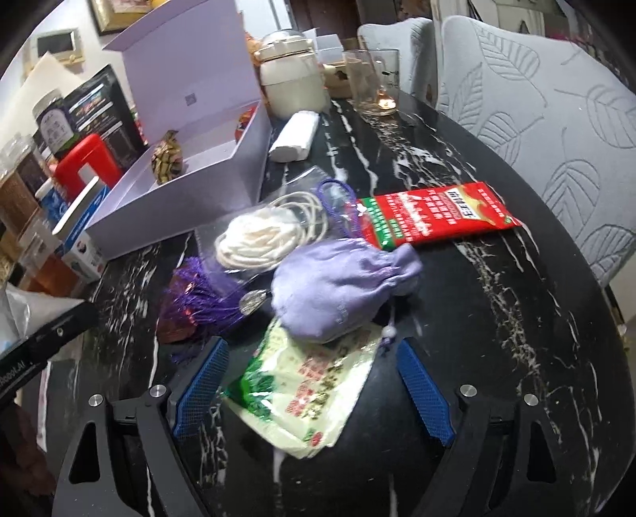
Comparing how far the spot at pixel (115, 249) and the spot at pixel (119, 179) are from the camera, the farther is the spot at pixel (119, 179).
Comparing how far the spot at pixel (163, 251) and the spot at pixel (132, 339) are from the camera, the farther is the spot at pixel (163, 251).
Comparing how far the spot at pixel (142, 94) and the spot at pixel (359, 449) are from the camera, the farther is the spot at pixel (142, 94).
